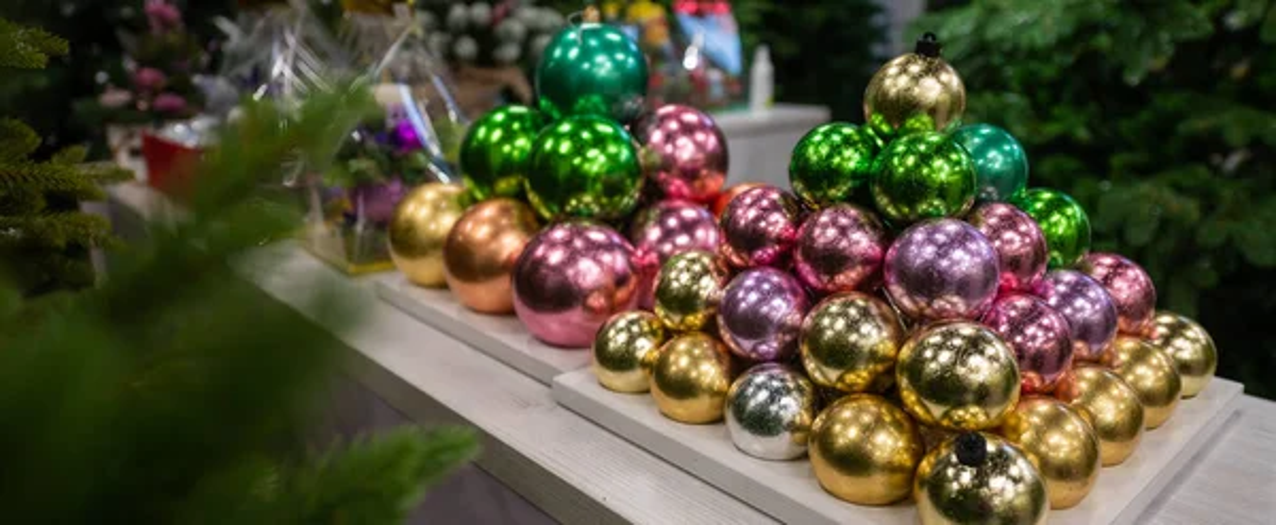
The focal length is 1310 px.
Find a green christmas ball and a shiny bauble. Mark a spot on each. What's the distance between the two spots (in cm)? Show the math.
Green christmas ball: at (583, 171), depth: about 123.6 cm
Shiny bauble: at (958, 377), depth: about 92.5 cm
Offset across the image: about 32.4 cm
Depth offset = 123.6 - 92.5 = 31.1 cm
Distance = sqrt(offset across the image^2 + depth offset^2) = sqrt(32.4^2 + 31.1^2) = 44.9 cm
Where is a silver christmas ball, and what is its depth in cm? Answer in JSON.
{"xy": [770, 411], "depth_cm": 100.1}
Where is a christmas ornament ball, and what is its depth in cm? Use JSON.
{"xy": [573, 281], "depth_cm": 118.2}
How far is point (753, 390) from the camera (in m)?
1.013
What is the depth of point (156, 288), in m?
0.527
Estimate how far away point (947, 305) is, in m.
0.974
